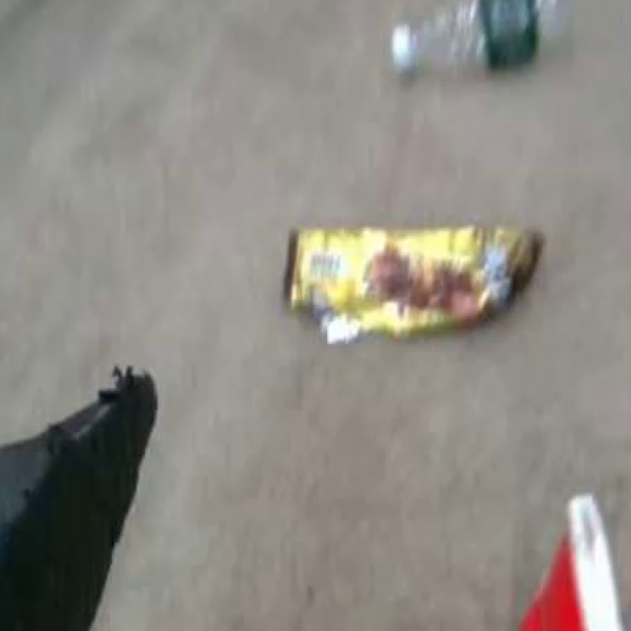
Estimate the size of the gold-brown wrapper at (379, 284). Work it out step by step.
Physical size ≈ 18.9 cm
Edge pixels: (286, 285), (525, 283)
Size in the image = sqrt((525 - 286)^2 + (285 - 283)^2) = 239 px
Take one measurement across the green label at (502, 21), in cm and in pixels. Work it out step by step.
Physical size ≈ 5.5 cm
Edge pixels: (481, 24), (537, 17)
Size in the image = sqrt((537 - 481)^2 + (24 - 17)^2) = 56 px
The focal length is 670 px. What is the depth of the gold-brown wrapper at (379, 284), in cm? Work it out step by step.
Distance = focal length * physical size / size in the image = 670 * 18.9 / 239 = 53.0 cm
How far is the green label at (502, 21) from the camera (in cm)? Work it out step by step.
Distance = focal length * physical size / size in the image = 670 * 5.5 / 56 = 65.8 cm
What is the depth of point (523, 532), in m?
0.421
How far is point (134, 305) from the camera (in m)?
0.582
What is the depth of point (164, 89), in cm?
77.5
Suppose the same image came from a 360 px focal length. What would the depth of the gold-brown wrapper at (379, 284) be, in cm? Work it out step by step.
Distance = focal length * physical size / size in the image = 360 * 18.9 / 239 = 28.5 cm
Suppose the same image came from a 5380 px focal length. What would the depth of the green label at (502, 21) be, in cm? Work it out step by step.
Distance = focal length * physical size / size in the image = 5380 * 5.5 / 56 = 528.4 cm
